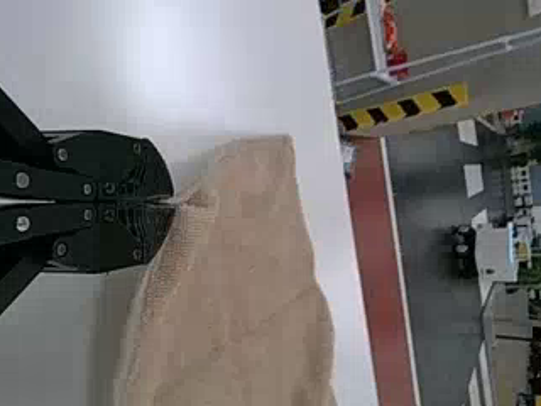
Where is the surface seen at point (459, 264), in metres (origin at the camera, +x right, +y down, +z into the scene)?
(2.512, 0.822, 4.694)

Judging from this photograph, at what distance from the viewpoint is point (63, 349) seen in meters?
0.24

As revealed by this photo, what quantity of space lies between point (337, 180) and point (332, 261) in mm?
126

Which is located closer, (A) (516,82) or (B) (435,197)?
(A) (516,82)

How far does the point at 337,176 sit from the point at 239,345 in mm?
303

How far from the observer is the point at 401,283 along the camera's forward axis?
295.8 cm

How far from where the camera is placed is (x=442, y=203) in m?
4.39

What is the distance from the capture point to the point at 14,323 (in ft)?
0.75

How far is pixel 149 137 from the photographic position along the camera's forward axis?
1.021 ft

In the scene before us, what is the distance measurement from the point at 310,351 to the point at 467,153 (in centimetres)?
676.2

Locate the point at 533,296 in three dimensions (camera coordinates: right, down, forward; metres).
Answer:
(5.836, 2.087, 7.673)

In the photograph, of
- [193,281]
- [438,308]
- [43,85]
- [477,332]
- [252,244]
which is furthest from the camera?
[477,332]

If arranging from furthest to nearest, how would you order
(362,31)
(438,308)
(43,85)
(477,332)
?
(477,332) → (438,308) → (362,31) → (43,85)

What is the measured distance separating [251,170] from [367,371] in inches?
15.81

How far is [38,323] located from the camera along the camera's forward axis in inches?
9.35

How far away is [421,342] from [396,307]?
694mm

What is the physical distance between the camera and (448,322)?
13.271ft

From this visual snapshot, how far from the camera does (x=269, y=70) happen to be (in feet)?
1.49

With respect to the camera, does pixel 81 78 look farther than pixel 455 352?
No

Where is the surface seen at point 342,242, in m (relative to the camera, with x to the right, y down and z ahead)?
(0.111, 0.061, 0.555)

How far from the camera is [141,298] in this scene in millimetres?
280

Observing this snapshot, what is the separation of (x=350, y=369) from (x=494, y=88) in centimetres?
173.8

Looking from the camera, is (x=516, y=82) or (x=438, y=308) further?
(x=438, y=308)
